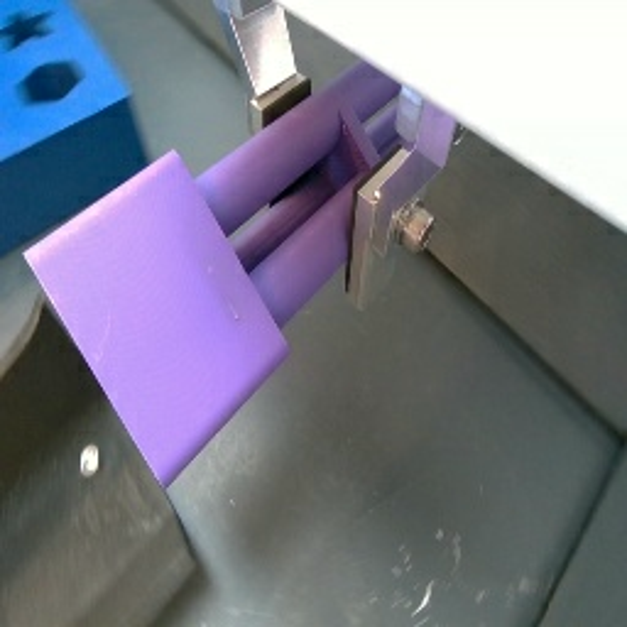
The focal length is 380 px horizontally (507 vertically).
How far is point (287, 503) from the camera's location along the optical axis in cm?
20.5

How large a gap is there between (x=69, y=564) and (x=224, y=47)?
34.7 cm

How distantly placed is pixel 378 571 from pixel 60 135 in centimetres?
28.5

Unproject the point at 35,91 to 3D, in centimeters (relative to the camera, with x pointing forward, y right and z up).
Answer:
(28.9, -20.6, 12.7)

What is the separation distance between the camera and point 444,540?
0.20 metres

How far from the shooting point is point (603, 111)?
0.05 meters

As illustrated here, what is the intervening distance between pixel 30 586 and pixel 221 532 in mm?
90

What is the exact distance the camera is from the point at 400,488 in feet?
0.69

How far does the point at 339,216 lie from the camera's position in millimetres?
119

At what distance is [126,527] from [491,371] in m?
0.22

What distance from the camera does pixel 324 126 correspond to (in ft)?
0.41

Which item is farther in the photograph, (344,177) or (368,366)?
(368,366)

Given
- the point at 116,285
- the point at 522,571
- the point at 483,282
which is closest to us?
the point at 116,285

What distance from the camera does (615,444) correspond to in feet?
0.72

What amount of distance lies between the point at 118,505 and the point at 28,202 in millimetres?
179

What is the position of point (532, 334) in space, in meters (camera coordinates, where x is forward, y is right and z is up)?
(0.236, 0.141, -0.010)

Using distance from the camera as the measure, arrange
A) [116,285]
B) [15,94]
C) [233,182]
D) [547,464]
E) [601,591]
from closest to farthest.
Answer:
[116,285] < [233,182] < [601,591] < [547,464] < [15,94]

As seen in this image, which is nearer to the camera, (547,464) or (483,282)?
(547,464)

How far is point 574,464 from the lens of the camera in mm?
215

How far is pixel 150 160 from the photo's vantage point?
0.32 metres

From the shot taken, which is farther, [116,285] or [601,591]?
[601,591]

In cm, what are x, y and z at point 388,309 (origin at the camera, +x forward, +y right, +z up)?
(25.8, 5.5, 0.2)

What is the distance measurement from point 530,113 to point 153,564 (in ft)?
0.61
